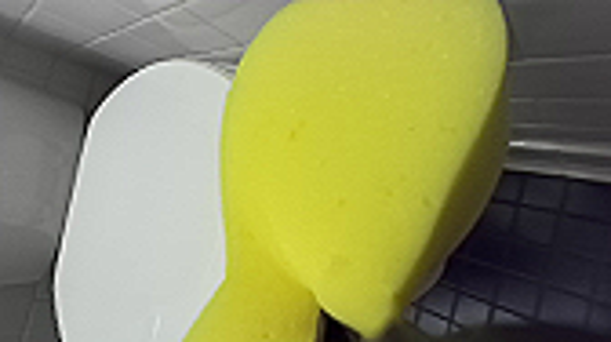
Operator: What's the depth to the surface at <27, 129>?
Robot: 50.9 centimeters.
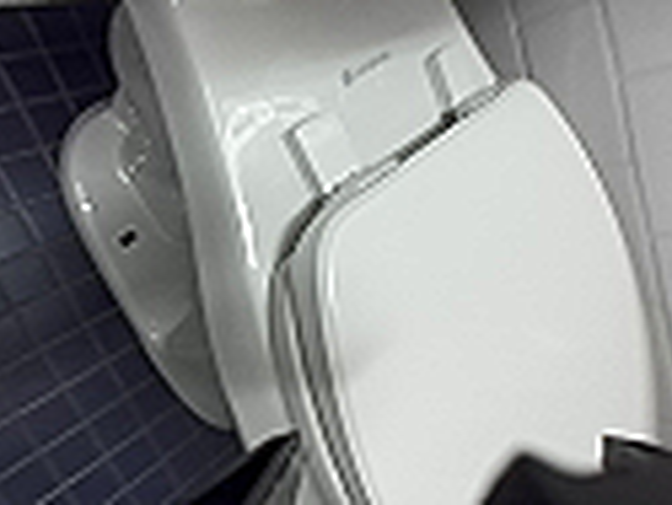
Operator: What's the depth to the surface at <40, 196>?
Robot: 56.9 centimeters.
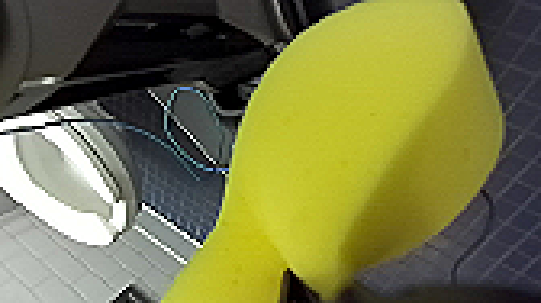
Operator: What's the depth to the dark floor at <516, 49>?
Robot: 50.3 centimeters.
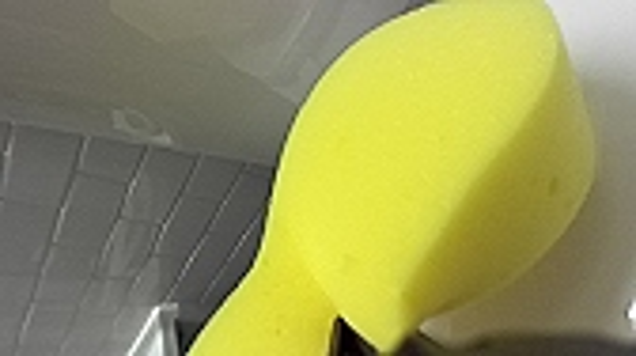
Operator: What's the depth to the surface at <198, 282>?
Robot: 71.0 centimeters.
